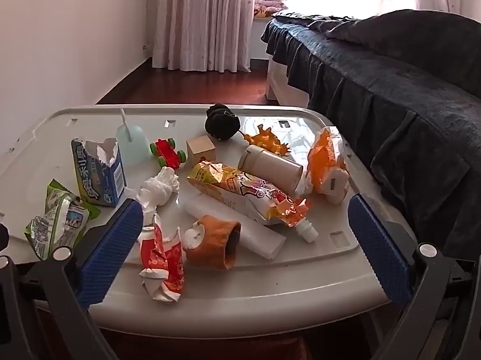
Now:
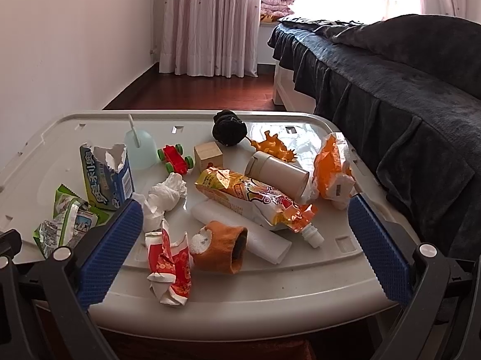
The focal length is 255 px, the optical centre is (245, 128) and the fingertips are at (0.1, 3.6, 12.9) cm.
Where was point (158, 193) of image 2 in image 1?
[150, 188]
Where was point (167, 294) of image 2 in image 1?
[160, 291]
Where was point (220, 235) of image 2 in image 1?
[213, 229]
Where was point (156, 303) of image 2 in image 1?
[149, 299]
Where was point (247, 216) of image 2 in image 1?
[240, 211]
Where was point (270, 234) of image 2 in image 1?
[264, 229]
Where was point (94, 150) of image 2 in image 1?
[86, 144]
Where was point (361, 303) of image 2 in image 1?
[356, 299]
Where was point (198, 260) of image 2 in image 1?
[190, 255]
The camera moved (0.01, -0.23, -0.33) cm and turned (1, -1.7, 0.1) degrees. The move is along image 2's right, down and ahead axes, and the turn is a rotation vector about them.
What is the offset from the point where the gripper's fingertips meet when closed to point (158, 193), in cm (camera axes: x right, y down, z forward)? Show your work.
Same point in image 1: (150, 188)
Lens distortion: small
Without the rotation = (150, 188) rotated by (-1, 1.7, -0.1) degrees = (158, 192)
Disparity in y = 192 - 193 = -1 px, too small to triangulate
Depth by eye: about 28.1 cm
Right of the camera: about -10.3 cm
Down from the camera: about 7.7 cm
Offset = (right, down, depth) - fingertips = (-10.3, 7.7, 28.1) - (0.1, 3.6, 12.9) = (-10.4, 4.1, 15.2) cm
Between the fingers? no
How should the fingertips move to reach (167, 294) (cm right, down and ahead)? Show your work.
Same point in image 1: (160, 291)
Lens distortion: too large to triangulate
Depth by eye: about 17.2 cm
Right of the camera: about -6.5 cm
Down from the camera: about 13.9 cm
Offset = (right, down, depth) - fingertips = (-6.5, 13.9, 17.2) - (0.1, 3.6, 12.9) = (-6.6, 10.3, 4.3) cm
Between the fingers? no
